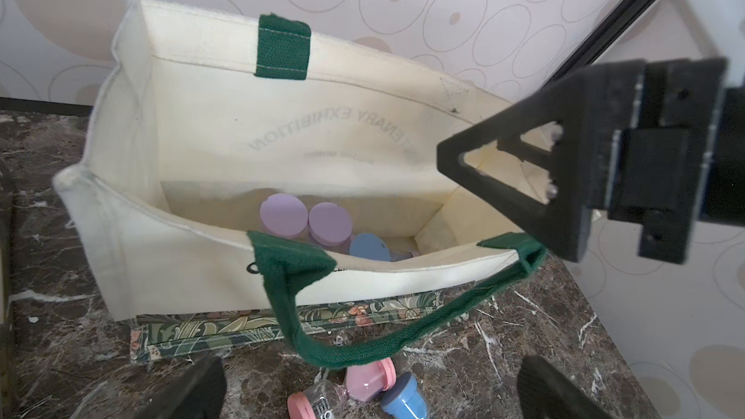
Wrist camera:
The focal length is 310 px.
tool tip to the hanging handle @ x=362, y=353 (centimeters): 17.3
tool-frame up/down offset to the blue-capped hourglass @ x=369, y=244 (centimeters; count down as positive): 8.5
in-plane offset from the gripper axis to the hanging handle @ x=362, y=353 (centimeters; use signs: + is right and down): (-0.6, 13.3)
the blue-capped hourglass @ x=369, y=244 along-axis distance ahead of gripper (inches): 7.4
